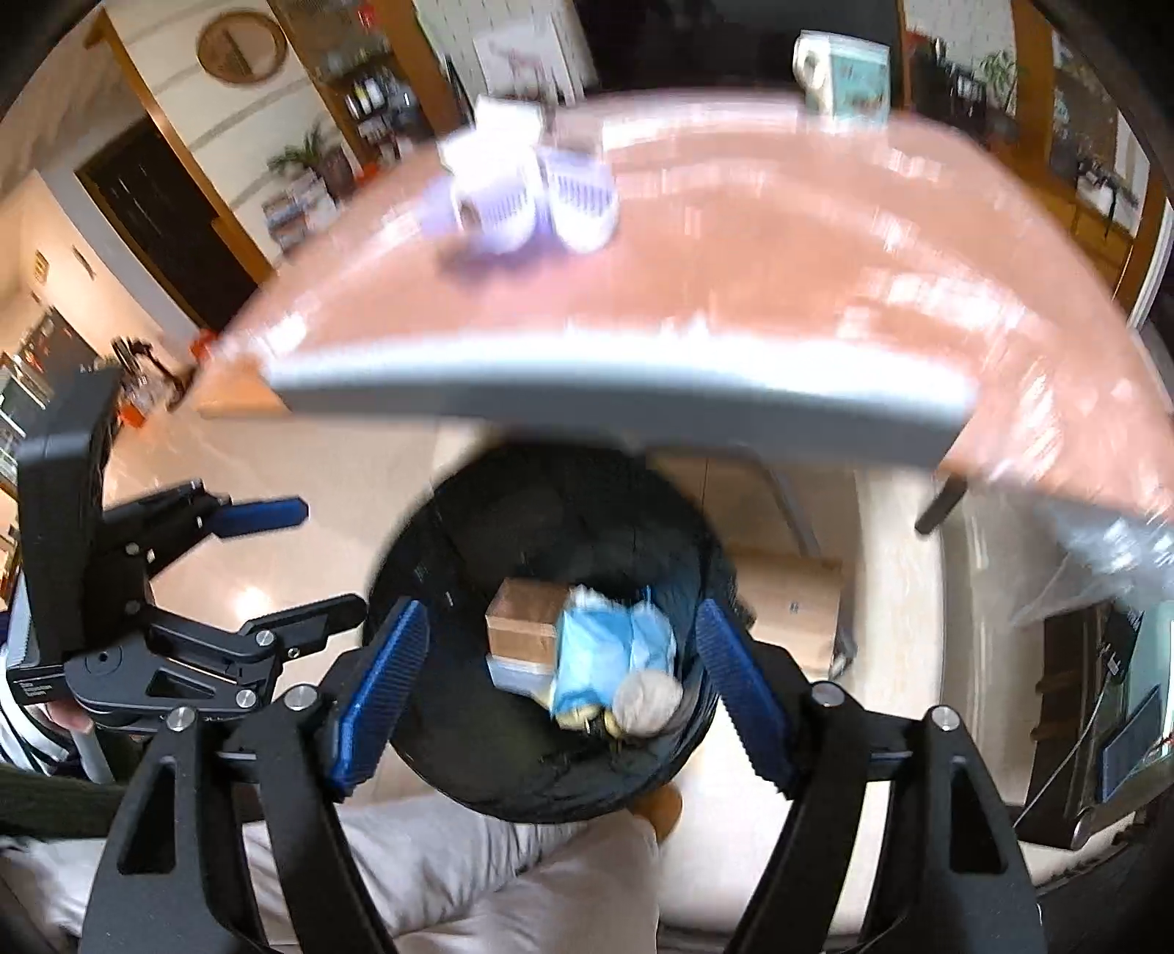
Edge to edge, the box at (523,614) spans 5.7 cm.
Along the camera's viewing axis, the box at (523,614) is 36.4 cm out.
